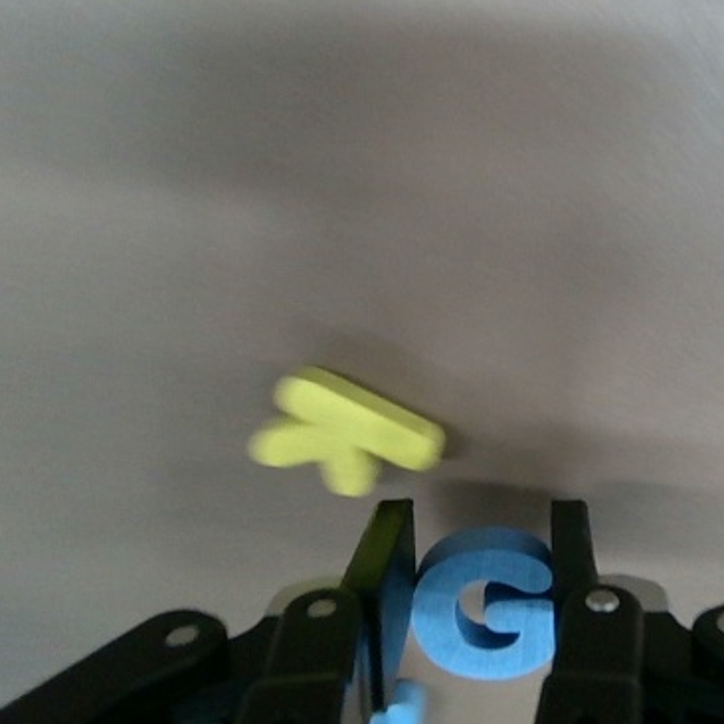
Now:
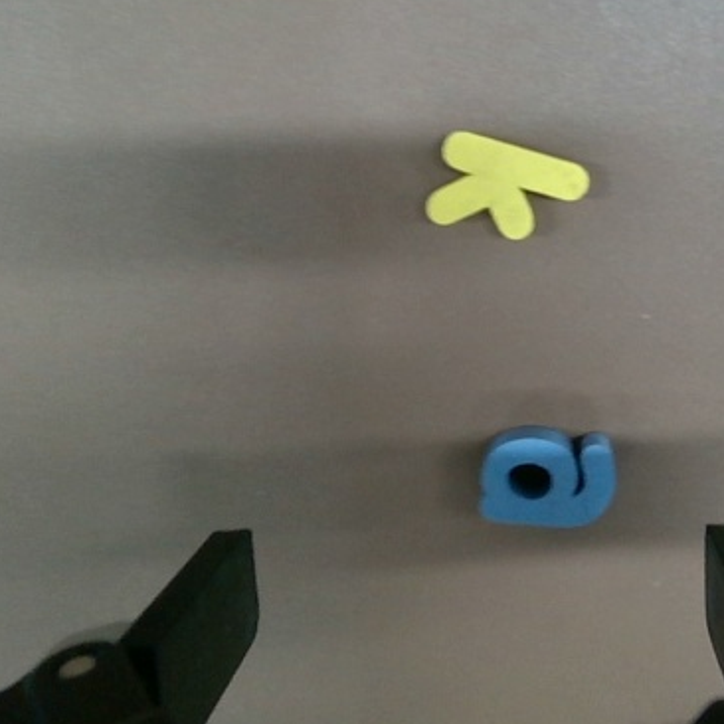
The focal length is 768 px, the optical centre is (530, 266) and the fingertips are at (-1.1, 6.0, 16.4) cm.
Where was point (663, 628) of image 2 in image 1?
out of view
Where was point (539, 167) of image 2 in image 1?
[382, 429]
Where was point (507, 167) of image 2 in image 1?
[348, 422]
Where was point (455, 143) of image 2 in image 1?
[294, 388]
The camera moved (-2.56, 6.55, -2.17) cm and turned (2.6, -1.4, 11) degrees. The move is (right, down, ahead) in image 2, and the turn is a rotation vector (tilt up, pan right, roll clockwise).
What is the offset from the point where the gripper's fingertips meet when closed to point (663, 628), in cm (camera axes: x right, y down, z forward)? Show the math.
In image 1: out of view, so can't triangulate
Depth by eye ≈ 20.7 cm
Right of the camera = (x − centre x) × depth / focal length = (663 − 530) × 20.7 / 768 = 3.6 cm
Down from the camera = (y − centre y) × depth / focal length = (628 − 266) × 20.7 / 768 = 9.8 cm
From the fingertips = (right, down, depth) − fingertips = (3.6, 9.8, 20.7) − (-1.1, 6.0, 16.4) = (4.7, 3.8, 4.3) cm
Would closing now pinch that exact spot? no
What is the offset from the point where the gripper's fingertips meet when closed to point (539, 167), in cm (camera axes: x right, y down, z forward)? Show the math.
In image 1: (382, 429)
Lens distortion: small
With the camera's turn undone = (382, 429) rotated by (-2.6, 1.4, -11) degrees = (437, 489)
Parallax in y = 489 − 167 = 322 px
Pixels from centre = 489 − 266 = 223 px
Depth = (focal length × move down − pixels from centre × move ahead) / parallax = (768 × 6.55 − 223 × (-2.17)) / 322 = (5030.4 − (-483.91)) / 322 = 5514.31 / 322 = 17.1 cm
Right of the camera = (x − centre x) × depth / focal length = (539 − 530) × 17.1 / 768 = 0.2 cm
Down from the camera = (y − centre y) × depth / focal length = (167 − 266) × 17.1 / 768 = -2.2 cm
From the fingertips = (right, down, depth) − fingertips = (0.2, -2.2, 17.1) − (-1.1, 6.0, 16.4) = (1.3, -8.2, 0.7) cm
Would closing now pinch that exact spot? no
